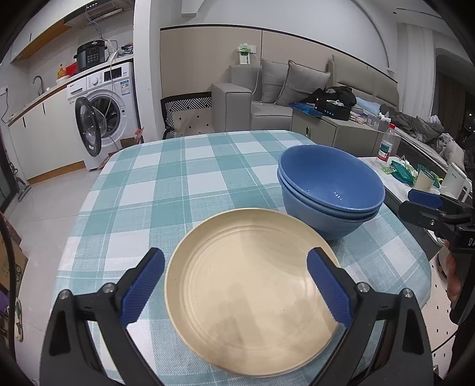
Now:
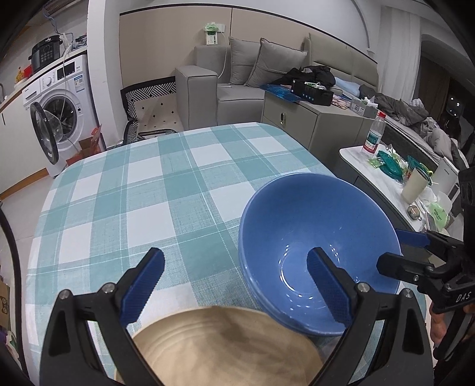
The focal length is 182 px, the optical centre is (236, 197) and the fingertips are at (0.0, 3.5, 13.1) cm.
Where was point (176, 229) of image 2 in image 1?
[227, 185]
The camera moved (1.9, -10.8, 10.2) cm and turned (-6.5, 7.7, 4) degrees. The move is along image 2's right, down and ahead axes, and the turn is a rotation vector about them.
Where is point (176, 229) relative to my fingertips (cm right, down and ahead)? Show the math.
In image 1: (227, 185)
Lens distortion: small
With the camera's turn undone = (227, 185) rotated by (6.5, -7.7, -4) degrees = (200, 165)
Disparity in y = 165 - 229 = -64 px
Pixels from centre = 165 - 197 = -32 px
Depth = (focal length * move down - pixels from centre * move ahead) / disparity = (182 * (-10.8) - (-32) * 10.2) / (-64) = (-1965.6 - (-326.4)) / (-64) = -1639.2 / (-64) = 25.6 cm
Right of the camera: about -8.9 cm
Down from the camera: about 4.8 cm
From the fingertips = (right, down, depth) - fingertips = (-8.9, 4.8, 25.6) - (0.0, 3.5, 13.1) = (-8.9, 1.3, 12.5) cm
Would the fingertips close on that exact spot? no
